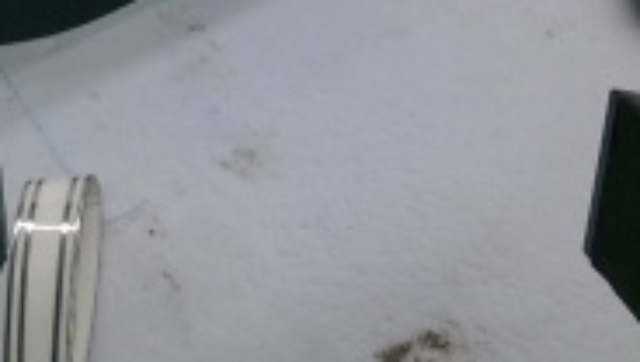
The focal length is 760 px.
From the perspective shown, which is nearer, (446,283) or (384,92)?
(446,283)

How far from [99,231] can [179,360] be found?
42 mm

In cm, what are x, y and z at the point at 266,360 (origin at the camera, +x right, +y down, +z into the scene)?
(-1.3, 4.2, 18.5)

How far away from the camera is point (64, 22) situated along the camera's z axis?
239 millimetres

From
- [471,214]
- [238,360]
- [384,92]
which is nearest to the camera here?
[238,360]

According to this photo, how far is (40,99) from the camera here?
0.742 ft

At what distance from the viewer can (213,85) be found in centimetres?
22.9

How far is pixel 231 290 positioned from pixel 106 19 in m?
0.108

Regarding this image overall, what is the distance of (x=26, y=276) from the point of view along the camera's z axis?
0.568 ft

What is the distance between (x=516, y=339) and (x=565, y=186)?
0.153ft

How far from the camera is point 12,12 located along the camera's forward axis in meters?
0.228

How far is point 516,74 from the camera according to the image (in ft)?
0.764

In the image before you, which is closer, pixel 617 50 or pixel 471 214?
pixel 471 214

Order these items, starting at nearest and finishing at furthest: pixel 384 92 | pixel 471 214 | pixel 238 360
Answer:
1. pixel 238 360
2. pixel 471 214
3. pixel 384 92

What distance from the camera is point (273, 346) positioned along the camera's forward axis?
0.187m

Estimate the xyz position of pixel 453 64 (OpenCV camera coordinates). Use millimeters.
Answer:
(40, -36, 235)

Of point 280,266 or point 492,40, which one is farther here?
point 492,40

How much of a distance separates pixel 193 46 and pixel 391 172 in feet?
0.251

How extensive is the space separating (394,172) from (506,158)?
31 millimetres

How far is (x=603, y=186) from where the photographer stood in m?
0.103

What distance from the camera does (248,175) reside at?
212mm

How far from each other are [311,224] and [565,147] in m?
0.074

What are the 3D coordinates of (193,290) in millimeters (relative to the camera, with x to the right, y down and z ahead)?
(-33, 28, 194)
